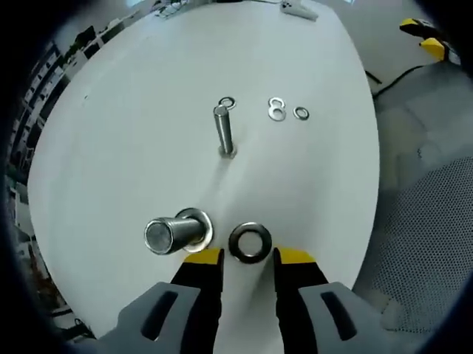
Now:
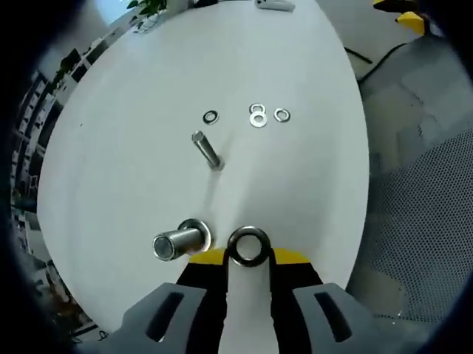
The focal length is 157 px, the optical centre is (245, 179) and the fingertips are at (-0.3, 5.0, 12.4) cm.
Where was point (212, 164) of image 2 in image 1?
[224, 150]
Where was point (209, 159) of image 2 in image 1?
[223, 143]
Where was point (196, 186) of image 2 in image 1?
[201, 173]
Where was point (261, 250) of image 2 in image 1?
[263, 247]
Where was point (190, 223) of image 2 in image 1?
[190, 213]
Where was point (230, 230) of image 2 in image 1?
[232, 225]
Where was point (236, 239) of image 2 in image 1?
[238, 235]
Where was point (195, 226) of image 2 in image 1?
[195, 216]
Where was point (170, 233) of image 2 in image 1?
[169, 220]
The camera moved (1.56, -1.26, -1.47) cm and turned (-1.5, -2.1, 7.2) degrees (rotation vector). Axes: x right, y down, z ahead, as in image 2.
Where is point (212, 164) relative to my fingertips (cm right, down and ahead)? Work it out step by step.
In image 1: (224, 150)
Lens distortion: small
Without the rotation = (224, 150) rotated by (1.5, 2.1, -7.2) degrees = (226, 148)
Disparity in y = 148 - 164 = -16 px
Pixels from centre = 148 - 179 = -31 px
Depth = (focal length * move down - pixels from centre * move ahead) / disparity = (157 * (-1.26) - (-31) * (-1.47)) / (-16) = (-197.82 - 45.57) / (-16) = -243.39 / (-16) = 15.2 cm
Right of the camera = (x - centre x) * depth / focal length = (212 - 245) * 15.2 / 157 = -3.2 cm
Down from the camera = (y - centre y) * depth / focal length = (164 - 179) * 15.2 / 157 = -1.5 cm
Offset = (right, down, depth) - fingertips = (-3.2, -1.5, 15.2) - (-0.3, 5.0, 12.4) = (-2.9, -6.5, 2.8) cm
If I closed now, would that point be between the fingertips? no
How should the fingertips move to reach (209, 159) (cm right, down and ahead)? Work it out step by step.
In image 1: (223, 143)
Lens distortion: small
Without the rotation = (223, 143) rotated by (1.5, 2.1, -7.2) degrees = (224, 142)
Disparity in y = 142 - 159 = -17 px
Pixels from centre = 142 - 179 = -37 px
Depth = (focal length * move down - pixels from centre * move ahead) / disparity = (157 * (-1.26) - (-37) * (-1.47)) / (-17) = (-197.82 - 54.39) / (-17) = -252.21 / (-17) = 14.8 cm
Right of the camera = (x - centre x) * depth / focal length = (209 - 245) * 14.8 / 157 = -3.4 cm
Down from the camera = (y - centre y) * depth / focal length = (159 - 179) * 14.8 / 157 = -1.9 cm
Offset = (right, down, depth) - fingertips = (-3.4, -1.9, 14.8) - (-0.3, 5.0, 12.4) = (-3.1, -6.9, 2.4) cm
If I closed now, would that point be between the fingertips? no
